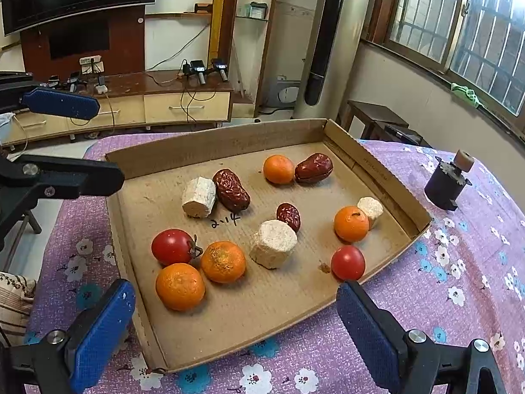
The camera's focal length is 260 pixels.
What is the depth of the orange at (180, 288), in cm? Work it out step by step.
Real size ≈ 3.3 cm
Edge pixels: (170, 265), (189, 309)
Size in the image = √((189 - 170)² + (309 - 265)²) = 48 px
Depth = focal length × real size / size in the image = 260 × 3.3 / 48 = 17.9 cm
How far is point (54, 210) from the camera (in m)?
1.19
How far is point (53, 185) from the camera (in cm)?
9.0
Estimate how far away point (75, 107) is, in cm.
15.4
